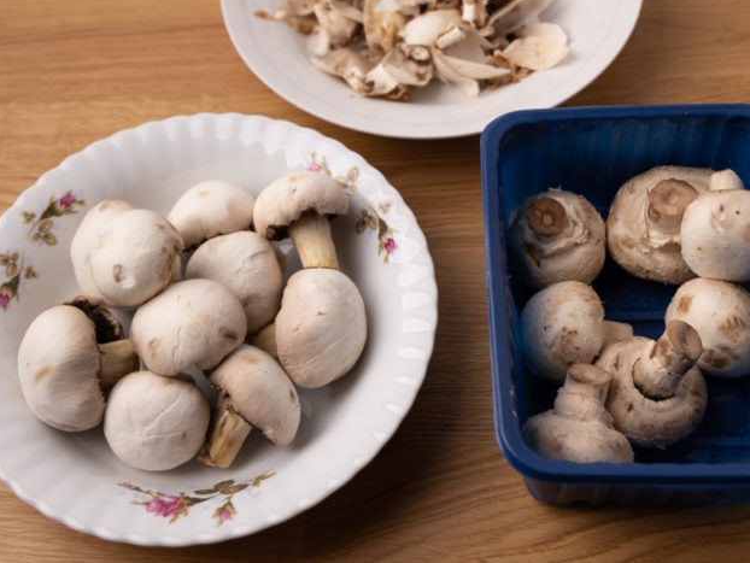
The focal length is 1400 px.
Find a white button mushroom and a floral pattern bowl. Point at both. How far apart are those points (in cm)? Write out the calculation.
White button mushroom: at (72, 363), depth ≈ 54.8 cm
Floral pattern bowl: at (258, 468), depth ≈ 56.5 cm
Offset in the image plane ≈ 8.3 cm
Depth offset = 56.5 - 54.8 = 1.7 cm
Total distance = √(offset in the image plane² + depth offset²) = √(8.3² + 1.7²) = 8.5 cm
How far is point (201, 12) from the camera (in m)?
0.746
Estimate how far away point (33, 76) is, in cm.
72.5
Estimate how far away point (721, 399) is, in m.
0.567
